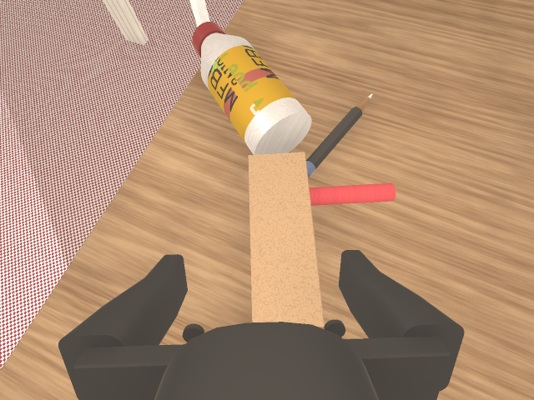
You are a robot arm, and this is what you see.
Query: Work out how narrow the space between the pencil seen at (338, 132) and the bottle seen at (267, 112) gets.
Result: 0.5 in.
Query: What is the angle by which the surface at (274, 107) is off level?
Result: 1 degree.
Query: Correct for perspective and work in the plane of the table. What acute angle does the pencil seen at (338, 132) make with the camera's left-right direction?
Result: 50 degrees.
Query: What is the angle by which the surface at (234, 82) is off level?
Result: 30 degrees.
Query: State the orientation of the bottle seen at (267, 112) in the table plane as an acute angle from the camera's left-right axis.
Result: 58 degrees.
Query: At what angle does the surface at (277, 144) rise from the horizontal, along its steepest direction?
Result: 90 degrees.
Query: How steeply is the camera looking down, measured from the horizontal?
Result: 70 degrees.
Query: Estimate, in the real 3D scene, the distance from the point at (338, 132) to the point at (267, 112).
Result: 2.7 in.
